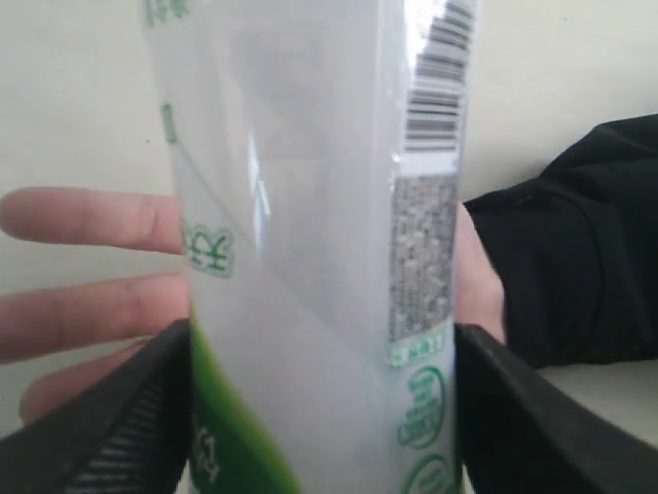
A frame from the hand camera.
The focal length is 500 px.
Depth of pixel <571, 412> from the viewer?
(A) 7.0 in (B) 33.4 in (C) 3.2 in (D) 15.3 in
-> (C) 3.2 in
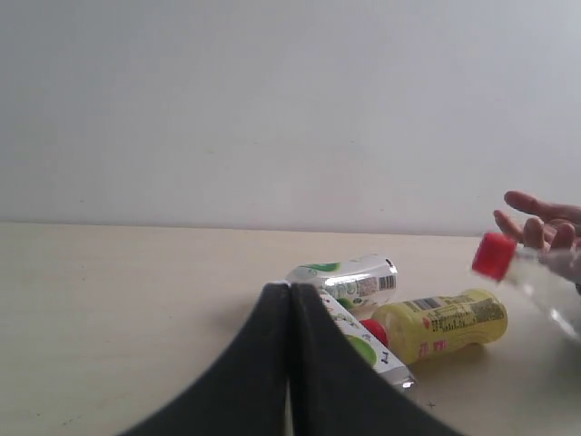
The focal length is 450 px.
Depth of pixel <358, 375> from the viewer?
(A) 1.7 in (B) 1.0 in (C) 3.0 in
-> (C) 3.0 in
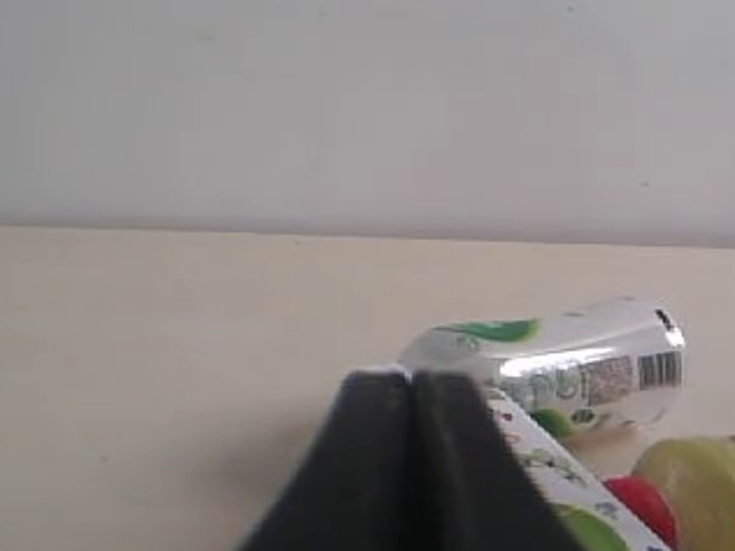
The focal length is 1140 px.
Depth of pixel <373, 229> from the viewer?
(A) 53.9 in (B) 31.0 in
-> (B) 31.0 in
